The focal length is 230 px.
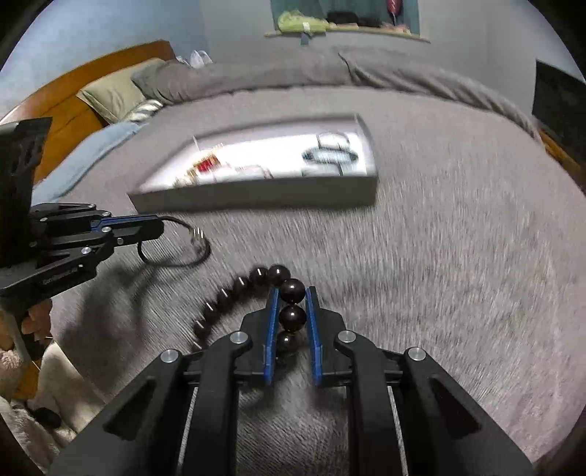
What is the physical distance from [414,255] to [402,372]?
10.7cm

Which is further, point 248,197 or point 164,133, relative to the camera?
point 164,133

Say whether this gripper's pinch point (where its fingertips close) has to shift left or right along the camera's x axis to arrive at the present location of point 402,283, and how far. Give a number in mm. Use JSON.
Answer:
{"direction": "right", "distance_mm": 76}

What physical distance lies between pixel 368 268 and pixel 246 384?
0.114 metres

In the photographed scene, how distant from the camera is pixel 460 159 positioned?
24.1cm

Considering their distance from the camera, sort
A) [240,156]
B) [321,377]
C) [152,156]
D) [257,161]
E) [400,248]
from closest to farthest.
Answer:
[321,377]
[400,248]
[257,161]
[240,156]
[152,156]

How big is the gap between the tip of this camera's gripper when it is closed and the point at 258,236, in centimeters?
7.5

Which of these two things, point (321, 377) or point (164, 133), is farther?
point (164, 133)

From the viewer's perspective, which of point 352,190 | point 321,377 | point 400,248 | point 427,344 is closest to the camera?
point 321,377

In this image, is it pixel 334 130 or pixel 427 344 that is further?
pixel 334 130

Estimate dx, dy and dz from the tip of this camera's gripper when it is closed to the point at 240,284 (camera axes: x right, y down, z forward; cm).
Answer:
(-3.5, -0.7, 1.9)

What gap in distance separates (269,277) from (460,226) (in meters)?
0.169

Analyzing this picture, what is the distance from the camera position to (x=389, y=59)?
553 millimetres

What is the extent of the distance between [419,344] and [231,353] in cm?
11.7

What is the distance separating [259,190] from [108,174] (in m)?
0.520

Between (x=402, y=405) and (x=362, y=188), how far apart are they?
0.161m

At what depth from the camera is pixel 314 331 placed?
0.084 metres

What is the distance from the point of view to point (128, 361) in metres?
0.124

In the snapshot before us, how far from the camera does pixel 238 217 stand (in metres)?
0.207

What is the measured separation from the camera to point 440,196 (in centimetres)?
19.0

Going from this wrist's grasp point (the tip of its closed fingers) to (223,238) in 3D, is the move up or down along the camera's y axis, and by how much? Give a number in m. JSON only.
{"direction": "up", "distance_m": 0.038}

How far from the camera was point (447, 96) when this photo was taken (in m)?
0.497

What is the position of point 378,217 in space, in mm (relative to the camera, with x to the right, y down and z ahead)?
(75, -19, 180)

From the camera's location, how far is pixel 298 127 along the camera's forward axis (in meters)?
0.323

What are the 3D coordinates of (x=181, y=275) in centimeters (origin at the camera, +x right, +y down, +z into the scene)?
(-8.9, 2.9, 16.9)

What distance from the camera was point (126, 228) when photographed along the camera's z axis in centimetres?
13.4

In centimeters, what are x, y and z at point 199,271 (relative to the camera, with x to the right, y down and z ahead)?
(-7.2, 2.5, 16.9)
